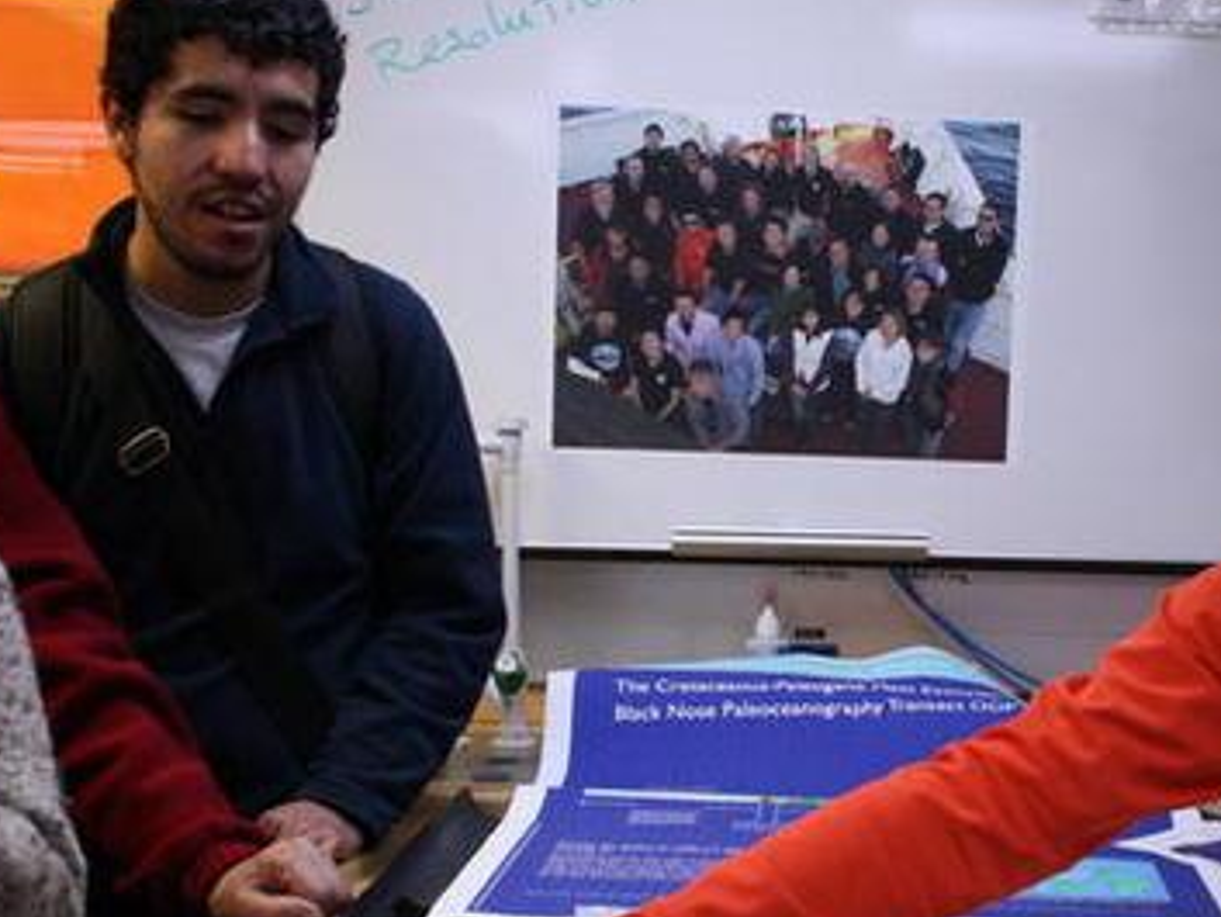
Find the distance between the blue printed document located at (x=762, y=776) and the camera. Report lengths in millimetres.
1536 mm

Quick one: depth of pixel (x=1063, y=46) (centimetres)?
231.5 cm

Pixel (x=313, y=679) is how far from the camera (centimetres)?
154.4 cm

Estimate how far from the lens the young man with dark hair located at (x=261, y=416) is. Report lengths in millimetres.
1550 mm

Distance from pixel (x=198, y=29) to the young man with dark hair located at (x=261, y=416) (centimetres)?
28.3 cm

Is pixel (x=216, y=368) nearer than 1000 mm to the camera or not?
No

